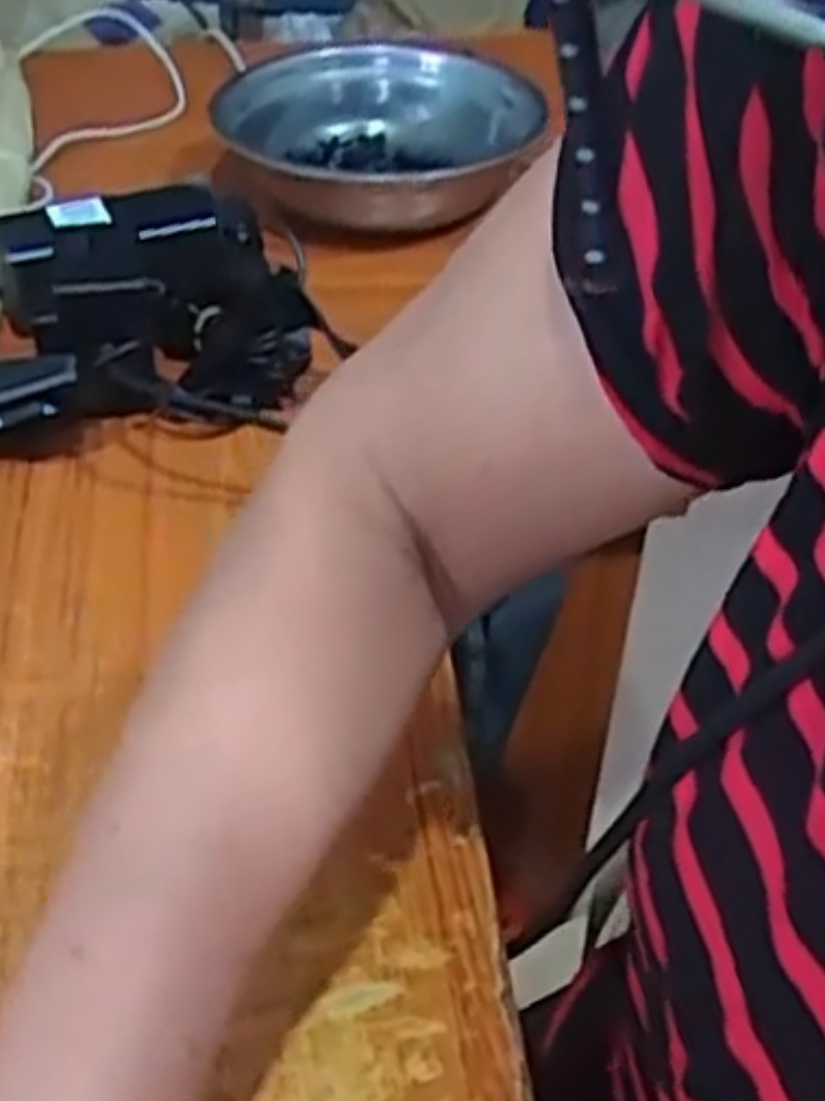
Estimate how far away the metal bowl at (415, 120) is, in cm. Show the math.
Edge pixels: (210, 124), (548, 124)
Physical span ~ 21.6 cm
Apparent span = 548 - 210 = 338 px
Focal length ~ 1370 px
Depth = focal length * physical span / apparent span = 1370 * 21.6 / 338 = 87.6 cm
